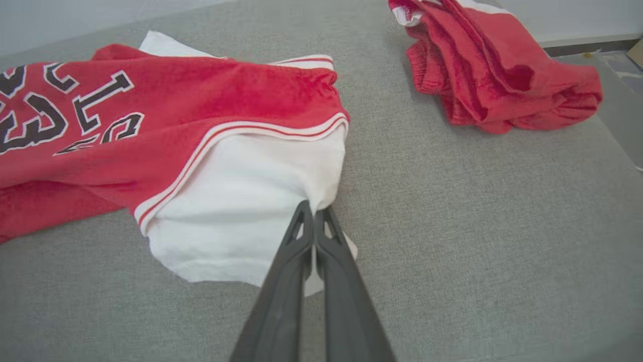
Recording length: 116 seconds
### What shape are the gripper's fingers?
Long and narrow, tapering to the tips

### Say whether the garment at <241, 201> is located less than 8cm from the camera that shot this. Reply YES or NO.
NO

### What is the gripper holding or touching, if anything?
White fabric of a garment

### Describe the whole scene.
A dark two-fingered gripper reaches in from the bottom of the view toward a red and white garment with black and white lettering, spread on a grey surface. Another red piece of clothing lies in a folded bundle at the upper right. A pale surface runs along the top edge.

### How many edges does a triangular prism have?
Nine

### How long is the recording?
116 seconds

